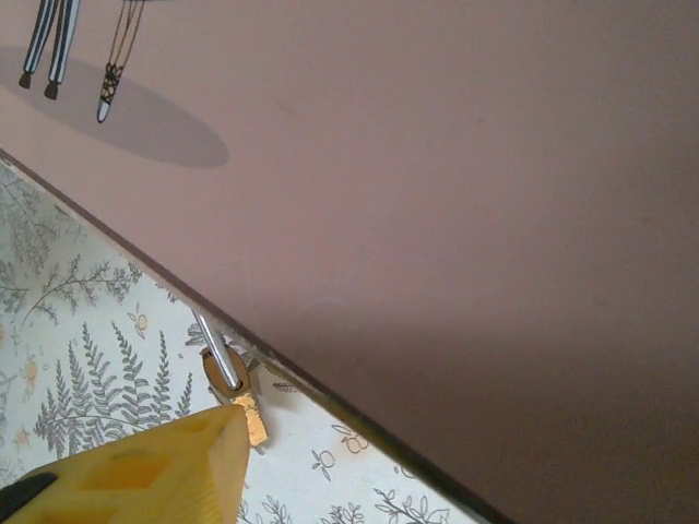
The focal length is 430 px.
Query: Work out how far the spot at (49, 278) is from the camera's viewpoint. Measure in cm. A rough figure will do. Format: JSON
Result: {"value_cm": 27}
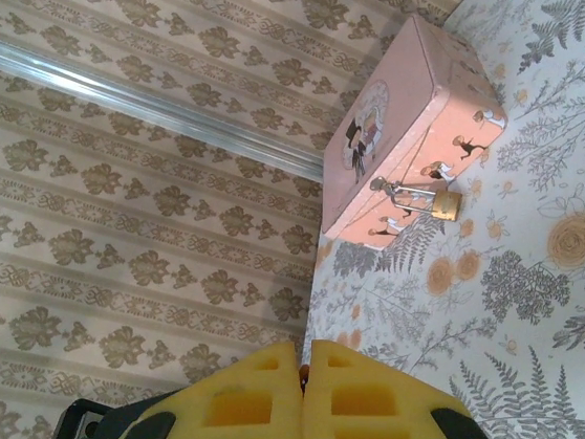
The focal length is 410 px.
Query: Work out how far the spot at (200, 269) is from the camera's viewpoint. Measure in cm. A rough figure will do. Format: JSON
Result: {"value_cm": 79}
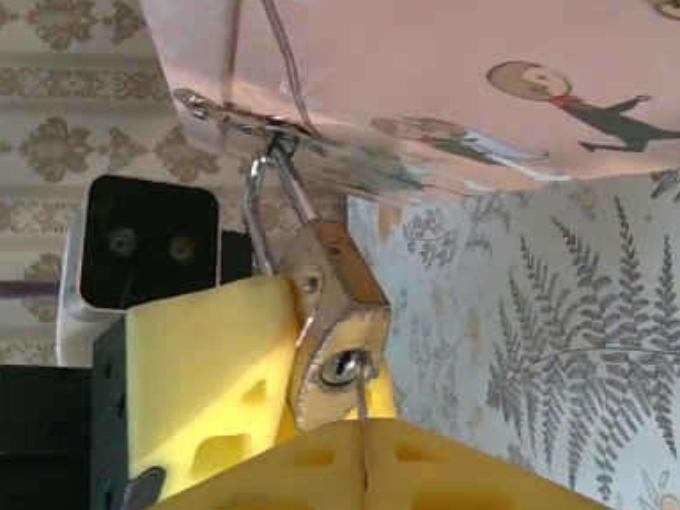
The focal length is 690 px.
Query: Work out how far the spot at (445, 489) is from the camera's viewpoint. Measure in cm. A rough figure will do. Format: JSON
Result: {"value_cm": 7}
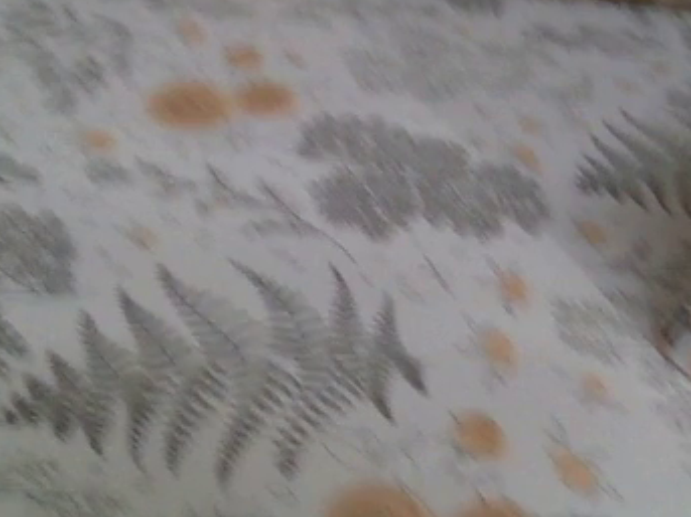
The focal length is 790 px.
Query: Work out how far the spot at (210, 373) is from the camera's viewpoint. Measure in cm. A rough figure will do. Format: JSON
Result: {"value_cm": 30}
